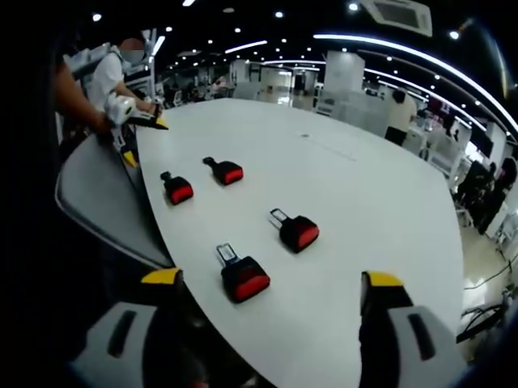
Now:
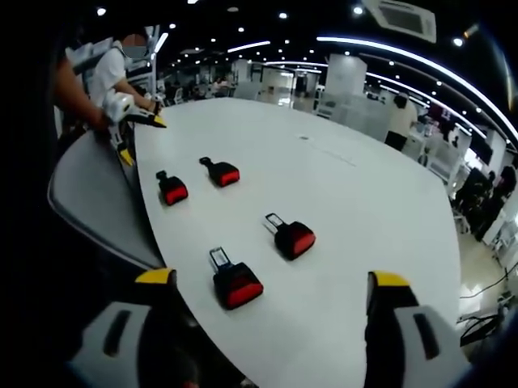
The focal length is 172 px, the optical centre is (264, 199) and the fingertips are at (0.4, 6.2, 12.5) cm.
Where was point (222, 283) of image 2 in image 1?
[230, 276]
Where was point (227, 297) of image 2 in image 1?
[235, 290]
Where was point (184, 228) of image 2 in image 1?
[190, 226]
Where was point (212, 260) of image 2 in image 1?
[219, 255]
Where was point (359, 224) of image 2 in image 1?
[361, 217]
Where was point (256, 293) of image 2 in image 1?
[263, 285]
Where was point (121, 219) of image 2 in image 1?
[128, 219]
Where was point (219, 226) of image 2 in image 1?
[225, 223]
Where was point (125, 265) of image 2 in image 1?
[132, 264]
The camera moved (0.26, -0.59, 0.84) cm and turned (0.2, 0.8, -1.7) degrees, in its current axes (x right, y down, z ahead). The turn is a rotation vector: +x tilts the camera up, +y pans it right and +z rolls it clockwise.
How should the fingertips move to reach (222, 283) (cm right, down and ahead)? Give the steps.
Match in image 1: (230, 276)
Lens distortion: too large to triangulate
Estimated depth ≈ 17.8 cm
Right of the camera ≈ -4.8 cm
Down from the camera ≈ 9.7 cm
From the fingertips = (right, down, depth) − fingertips = (-4.8, 9.7, 17.8) − (0.4, 6.2, 12.5) = (-5.2, 3.5, 5.3) cm
Would closing now pinch that exact spot? no
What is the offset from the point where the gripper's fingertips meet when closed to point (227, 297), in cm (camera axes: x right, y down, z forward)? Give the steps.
Match in image 1: (235, 290)
Lens distortion: too large to triangulate
Estimated depth ≈ 16.7 cm
Right of the camera ≈ -4.1 cm
Down from the camera ≈ 10.9 cm
From the fingertips = (right, down, depth) − fingertips = (-4.1, 10.9, 16.7) − (0.4, 6.2, 12.5) = (-4.5, 4.7, 4.2) cm
Would closing now pinch that exact spot? no
